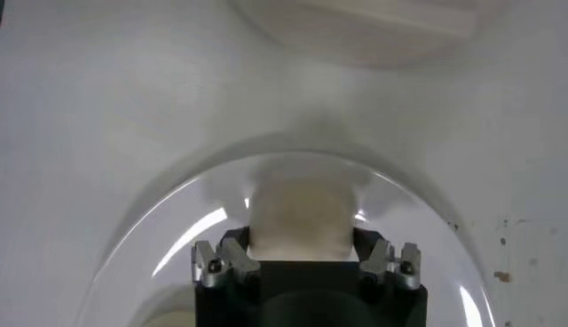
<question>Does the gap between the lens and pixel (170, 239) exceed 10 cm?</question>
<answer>Yes.</answer>
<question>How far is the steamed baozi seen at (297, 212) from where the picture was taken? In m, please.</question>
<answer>I'd say 0.214 m.</answer>
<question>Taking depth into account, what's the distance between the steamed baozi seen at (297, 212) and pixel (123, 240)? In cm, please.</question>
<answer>approx 13.1 cm</answer>
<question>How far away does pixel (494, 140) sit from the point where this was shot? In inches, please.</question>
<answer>Somewhere near 10.2 in.</answer>
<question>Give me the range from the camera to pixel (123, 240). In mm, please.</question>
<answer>Somewhere near 215 mm.</answer>
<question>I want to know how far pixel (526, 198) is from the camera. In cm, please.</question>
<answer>It's about 25.6 cm away.</answer>
